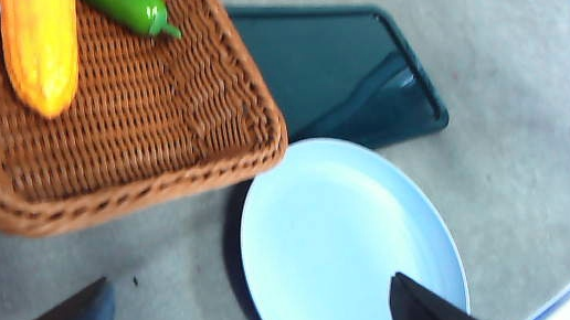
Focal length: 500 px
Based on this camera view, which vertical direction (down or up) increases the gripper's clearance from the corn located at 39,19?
Down
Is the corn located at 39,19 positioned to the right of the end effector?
No
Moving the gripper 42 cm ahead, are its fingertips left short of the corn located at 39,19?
No
